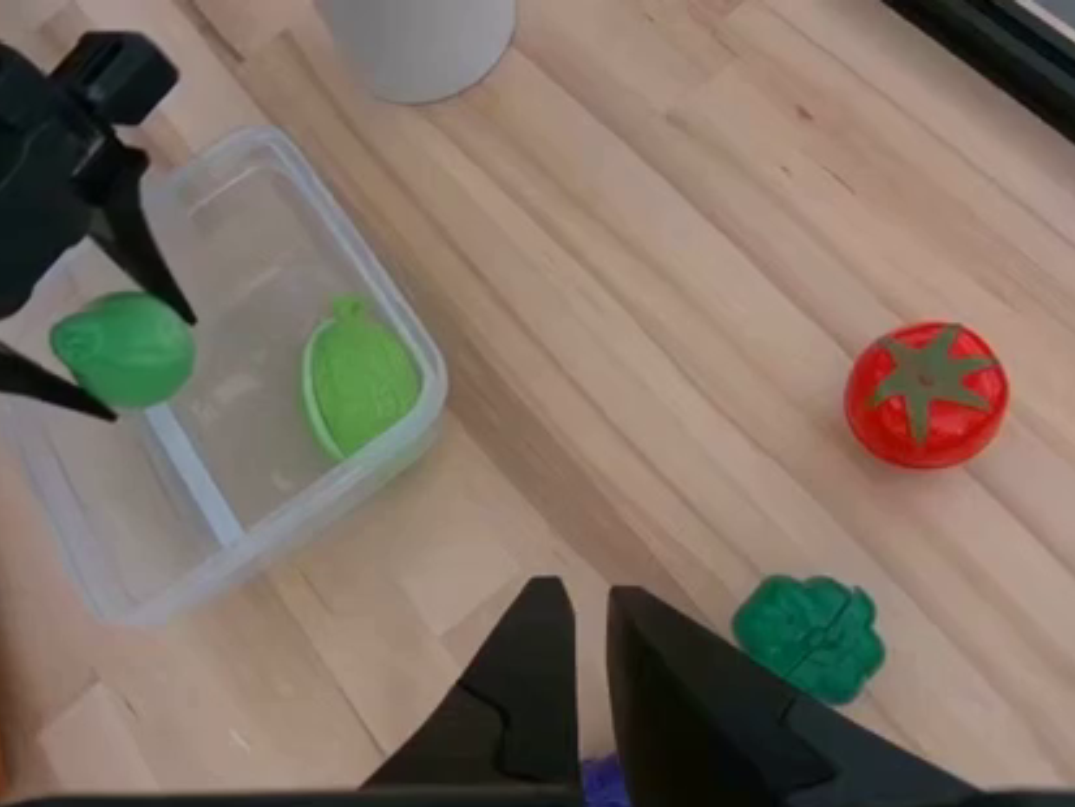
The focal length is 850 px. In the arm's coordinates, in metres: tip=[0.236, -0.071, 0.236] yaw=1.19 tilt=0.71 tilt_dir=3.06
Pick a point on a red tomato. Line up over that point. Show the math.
Red tomato: pixel (930, 381)
Going straight down, the gripper lands at: (671, 707)
Offset right in the picture ≈ 0.099 m
Offset up in the picture ≈ 0.108 m
Picture right, in the arm's axes = (cos(yaw), sin(yaw)) = (cos(1.19), sin(1.19)) = (0.372, 0.928)
Picture up, in the arm's axes = (-sin(yaw), cos(yaw)) = (-0.928, 0.372)
Move = offset right × picture right + offset up × picture up = 0.099 × (0.372, 0.928) + 0.108 × (-0.928, 0.372) = (-0.063, 0.132) m
Goal = tip + move = (0.236, -0.071) + (-0.063, 0.132) = (0.173, 0.061) m
Length of the move = √((-0.063)² + 0.132²) = 0.146 m
Lined up already (within 0.02 m)? 0.146 ≥ 0.02, so no
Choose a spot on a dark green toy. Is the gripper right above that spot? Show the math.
Dark green toy: pixel (802, 626)
Going straight down, the gripper lands at: (671, 707)
Offset right in the picture ≈ 0.047 m
Offset up in the picture ≈ 0.023 m
Picture right, in the arm's axes = (cos(yaw), sin(yaw)) = (cos(1.19), sin(1.19)) = (0.372, 0.928)
Picture up, in the arm's axes = (-sin(yaw), cos(yaw)) = (-0.928, 0.372)
Move = offset right × picture right + offset up × picture up = 0.047 × (0.372, 0.928) + 0.023 × (-0.928, 0.372) = (-0.004, 0.052) m
Goal = tip + move = (0.236, -0.071) + (-0.004, 0.052) = (0.232, -0.019) m
Length of the move = √((-0.004)² + 0.052²) = 0.052 m
Lined up (within 0.02 m)? 0.052 ≥ 0.02, so no
